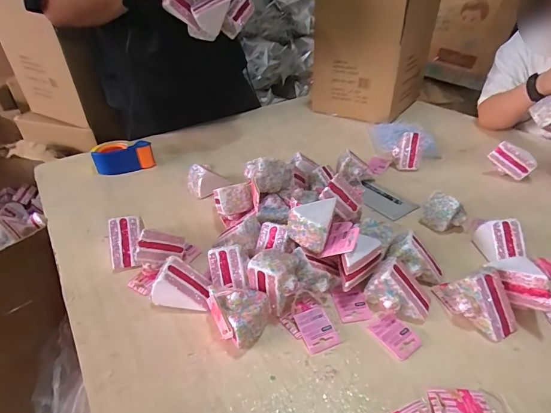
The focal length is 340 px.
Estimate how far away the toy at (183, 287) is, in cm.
50.4
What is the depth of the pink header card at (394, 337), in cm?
46.3
